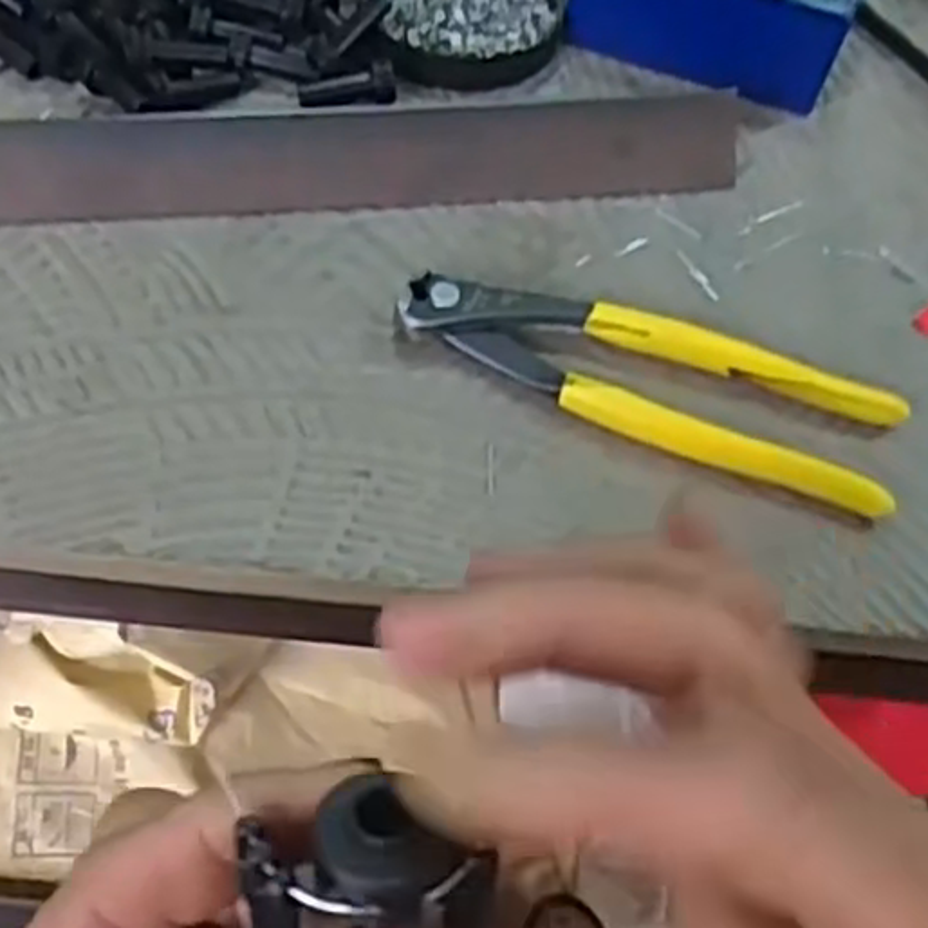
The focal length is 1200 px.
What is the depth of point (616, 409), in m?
0.38
